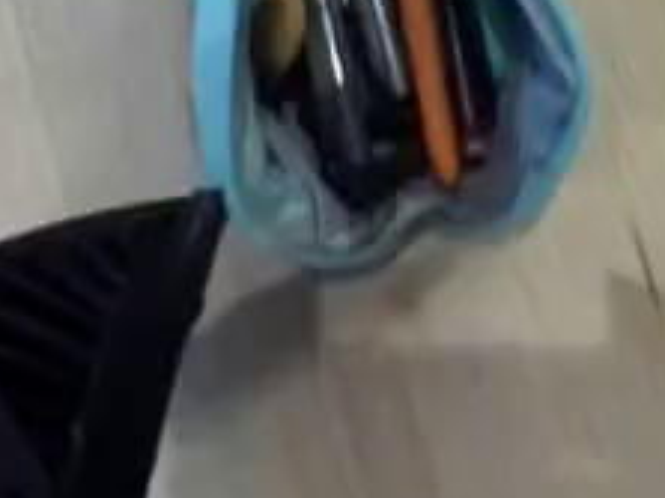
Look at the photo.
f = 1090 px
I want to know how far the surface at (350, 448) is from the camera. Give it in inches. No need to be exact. Around 15 inches.
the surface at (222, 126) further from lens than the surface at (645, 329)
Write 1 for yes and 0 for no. 0
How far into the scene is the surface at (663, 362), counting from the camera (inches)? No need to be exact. Around 15 inches.
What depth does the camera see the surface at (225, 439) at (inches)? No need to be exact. Around 15 inches.
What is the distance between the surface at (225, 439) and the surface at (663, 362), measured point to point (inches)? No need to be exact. Around 6 inches.
